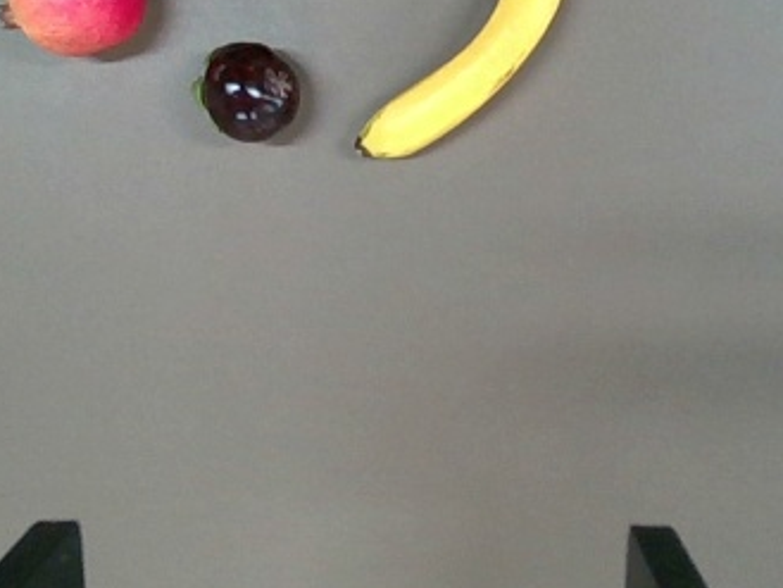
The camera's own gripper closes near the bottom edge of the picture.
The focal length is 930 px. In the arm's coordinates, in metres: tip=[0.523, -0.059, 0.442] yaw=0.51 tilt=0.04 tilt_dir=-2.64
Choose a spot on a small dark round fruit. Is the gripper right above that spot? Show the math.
Small dark round fruit: pixel (248, 89)
Going straight down, the gripper lands at: (423, 259)
Error right in the image ≈ -0.101 m
Error up in the image ≈ 0.109 m
Image right, in the arm's axes = (cos(yaw), sin(yaw)) = (cos(0.51), sin(0.51)) = (0.873, 0.488)
Image up, in the arm's axes = (-sin(yaw), cos(yaw)) = (-0.488, 0.873)
Move = error right · image right + error up · image up = -0.101 · (0.873, 0.488) + 0.109 · (-0.488, 0.873) = (-0.141, 0.046) m
Goal = tip + move = (0.523, -0.059) + (-0.141, 0.046) = (0.382, -0.013) m
Length of the move = √((-0.141)² + 0.046²) = 0.148 m
Lined up (within 0.02 m)? 0.148 ≥ 0.02, so no
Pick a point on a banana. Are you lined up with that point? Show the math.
Banana: pixel (434, 108)
Going straight down, the gripper lands at: (423, 259)
Error right in the image ≈ 0.009 m
Error up in the image ≈ 0.097 m
Image right, in the arm's axes = (cos(yaw), sin(yaw)) = (cos(0.51), sin(0.51)) = (0.873, 0.488)
Image up, in the arm's axes = (-sin(yaw), cos(yaw)) = (-0.488, 0.873)
Move = error right · image right + error up · image up = 0.009 · (0.873, 0.488) + 0.097 · (-0.488, 0.873) = (-0.039, 0.089) m
Goal = tip + move = (0.523, -0.059) + (-0.039, 0.089) = (0.484, 0.030) m
Length of the move = √((-0.039)² + 0.089²) = 0.097 m
Lined up (within 0.02 m)? 0.097 ≥ 0.02, so no
